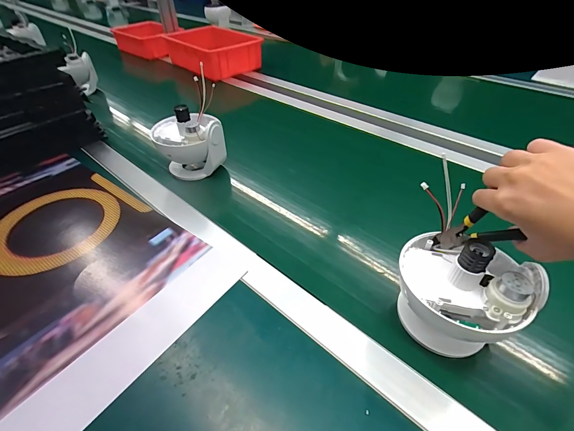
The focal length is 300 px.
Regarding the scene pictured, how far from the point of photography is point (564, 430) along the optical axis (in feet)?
2.44

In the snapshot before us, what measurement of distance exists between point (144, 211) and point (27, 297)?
0.580 ft

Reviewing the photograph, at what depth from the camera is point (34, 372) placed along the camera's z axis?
0.977ft

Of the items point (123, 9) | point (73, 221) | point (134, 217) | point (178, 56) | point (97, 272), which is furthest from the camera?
point (123, 9)

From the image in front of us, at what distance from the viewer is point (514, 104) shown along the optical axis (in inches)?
43.77

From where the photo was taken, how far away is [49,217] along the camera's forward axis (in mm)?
494

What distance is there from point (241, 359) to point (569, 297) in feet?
2.90

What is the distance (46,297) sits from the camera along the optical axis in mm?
351

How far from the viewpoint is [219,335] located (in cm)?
32.3

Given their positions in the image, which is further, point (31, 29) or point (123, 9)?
point (123, 9)

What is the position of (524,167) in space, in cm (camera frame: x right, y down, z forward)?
(18.0, -3.7, 23.0)

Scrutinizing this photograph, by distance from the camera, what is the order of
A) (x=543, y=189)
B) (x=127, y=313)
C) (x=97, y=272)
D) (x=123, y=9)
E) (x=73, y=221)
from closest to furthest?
(x=543, y=189), (x=127, y=313), (x=97, y=272), (x=73, y=221), (x=123, y=9)

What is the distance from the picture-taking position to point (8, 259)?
399 millimetres

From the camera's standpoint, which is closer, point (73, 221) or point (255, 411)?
point (255, 411)

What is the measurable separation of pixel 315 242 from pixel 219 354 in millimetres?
190

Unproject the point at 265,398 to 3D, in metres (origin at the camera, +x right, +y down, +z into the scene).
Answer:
(-0.020, 0.168, 0.280)

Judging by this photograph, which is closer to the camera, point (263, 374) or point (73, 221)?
point (263, 374)

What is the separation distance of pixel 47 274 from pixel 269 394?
1.038ft

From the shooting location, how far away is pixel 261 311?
0.34 meters

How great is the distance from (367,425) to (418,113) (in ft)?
4.62

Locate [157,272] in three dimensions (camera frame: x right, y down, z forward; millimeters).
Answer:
(-164, 72, 385)

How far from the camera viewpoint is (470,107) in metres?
1.22

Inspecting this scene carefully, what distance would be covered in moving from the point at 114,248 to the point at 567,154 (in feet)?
1.60
